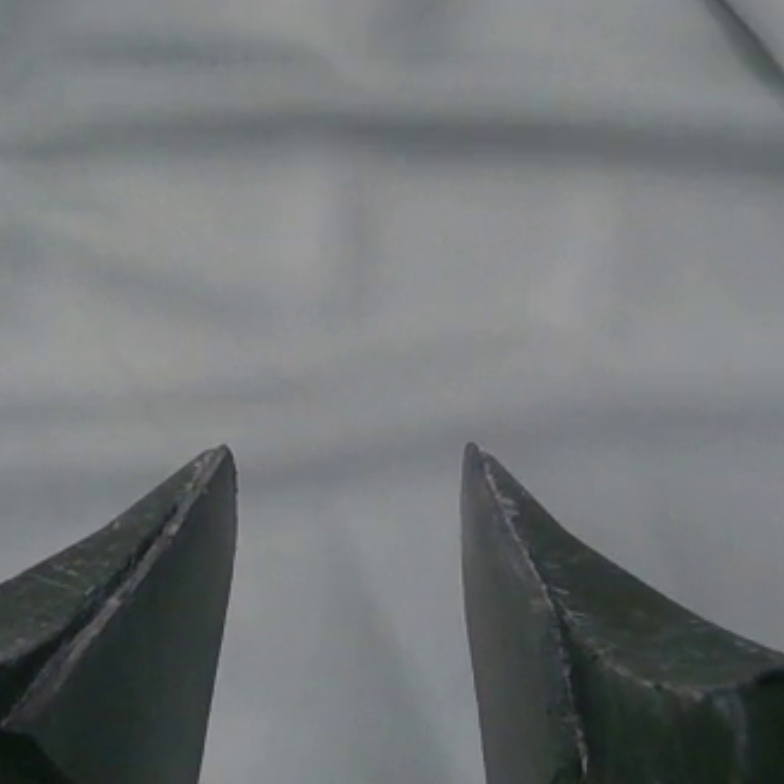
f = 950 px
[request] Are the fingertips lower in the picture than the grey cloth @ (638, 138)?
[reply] Yes.
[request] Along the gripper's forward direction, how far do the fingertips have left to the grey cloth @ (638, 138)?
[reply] Still 9.8 cm.
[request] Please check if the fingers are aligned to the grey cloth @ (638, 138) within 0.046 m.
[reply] No.
